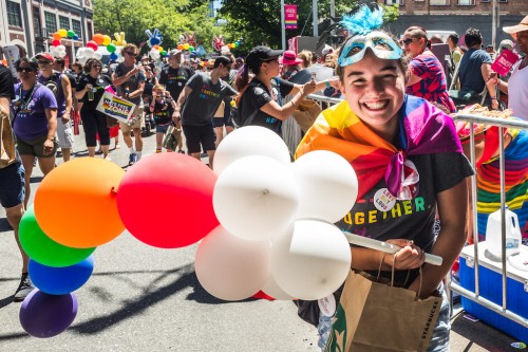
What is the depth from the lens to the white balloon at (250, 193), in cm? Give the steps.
Edge pixels: (212, 198), (298, 198)
Physical size across the view ≈ 23.7 cm
Apparent size = 298 − 212 = 86 px
Focal length ≈ 570 px
Distance = focal length × physical size / apparent size = 570 × 23.7 / 86 = 157.1 cm
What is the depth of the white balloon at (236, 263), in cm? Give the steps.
Edge pixels: (221, 226), (221, 299)
Physical size across the view ≈ 22.3 cm
Apparent size = 299 − 226 = 73 px
Distance = focal length × physical size / apparent size = 570 × 22.3 / 73 = 174.1 cm
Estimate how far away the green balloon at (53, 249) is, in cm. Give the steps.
Edge pixels: (21, 217), (84, 260)
Physical size across the view ≈ 26.6 cm
Apparent size = √((84 − 21)² + (260 − 217)²) = 76 px
Distance = focal length × physical size / apparent size = 570 × 26.6 / 76 = 199.5 cm
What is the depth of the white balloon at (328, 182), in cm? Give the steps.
Edge pixels: (326, 150), (326, 222)
Physical size across the view ≈ 22.1 cm
Apparent size = 222 − 150 = 72 px
Distance = focal length × physical size / apparent size = 570 × 22.1 / 72 = 175.0 cm
